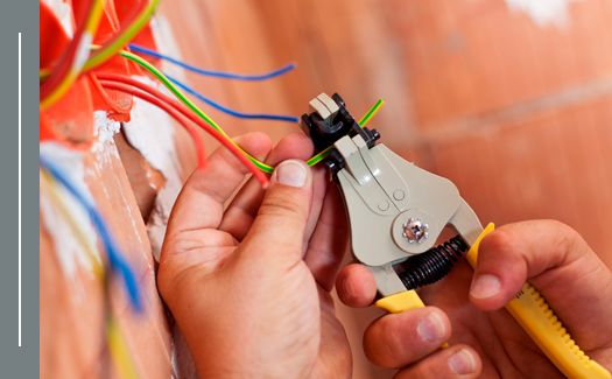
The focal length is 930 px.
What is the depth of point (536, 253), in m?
0.541
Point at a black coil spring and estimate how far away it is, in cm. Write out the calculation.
Pixel: (430, 264)
Opposite edges: (401, 280), (466, 244)
Size in the image = √((466 − 401)² + (280 − 244)²) = 74 px
Physical size ≈ 4.3 cm
Depth = focal length × physical size ÷ size in the image = 930 × 4.3 ÷ 74 = 54.0 cm
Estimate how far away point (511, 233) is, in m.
0.536
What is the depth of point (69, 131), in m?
0.410
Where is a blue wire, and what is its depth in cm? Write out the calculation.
Pixel: (213, 72)
Opposite edges: (129, 47), (294, 68)
Size in the image = √((294 − 129)² + (68 − 47)²) = 166 px
Physical size ≈ 9.5 cm
Depth = focal length × physical size ÷ size in the image = 930 × 9.5 ÷ 166 = 53.2 cm
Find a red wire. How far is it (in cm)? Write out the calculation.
Pixel: (180, 109)
Opposite edges: (100, 72), (267, 179)
Size in the image = √((267 − 100)² + (179 − 72)²) = 198 px
Physical size ≈ 9.7 cm
Depth = focal length × physical size ÷ size in the image = 930 × 9.7 ÷ 198 = 45.6 cm
